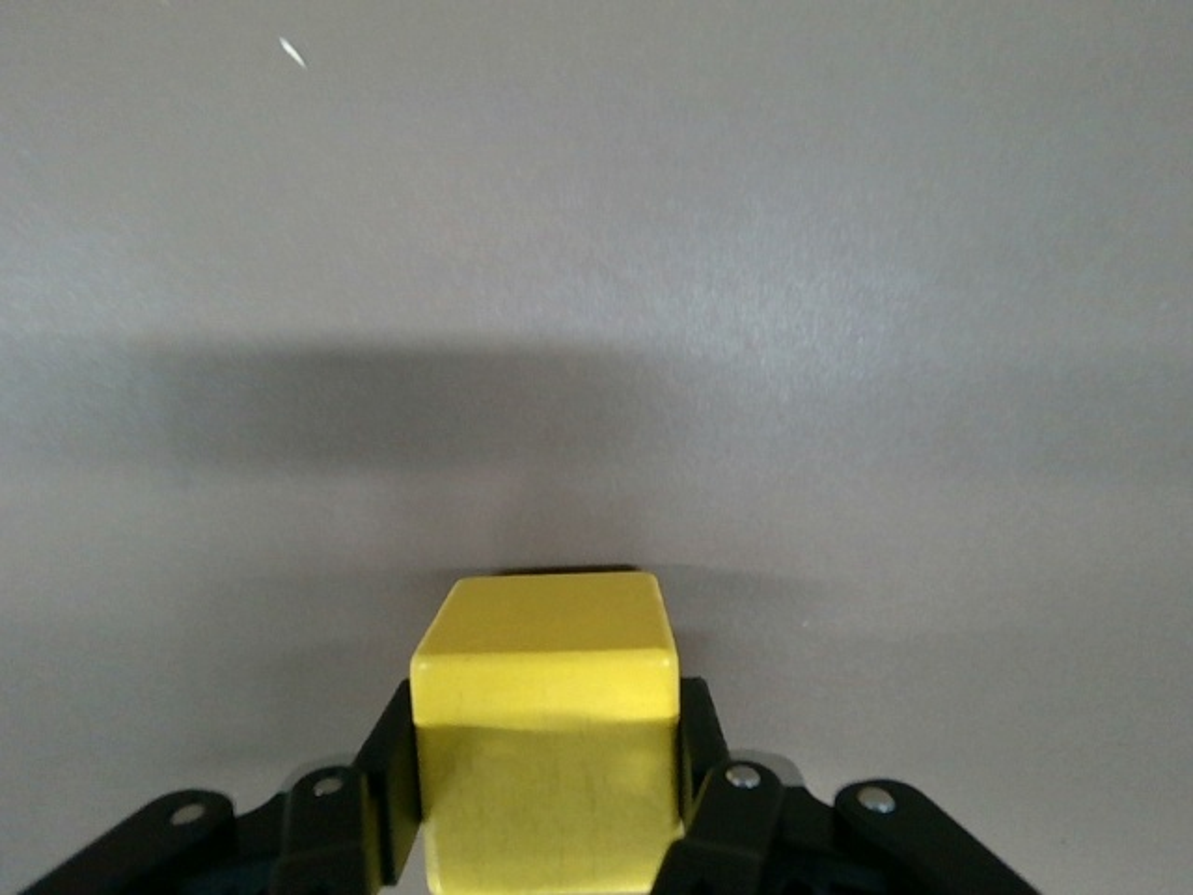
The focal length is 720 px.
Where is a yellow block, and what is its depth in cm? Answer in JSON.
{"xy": [545, 675], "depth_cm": 13.1}
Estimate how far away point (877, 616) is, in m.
0.184
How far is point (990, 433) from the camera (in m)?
0.178
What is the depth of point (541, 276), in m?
0.172
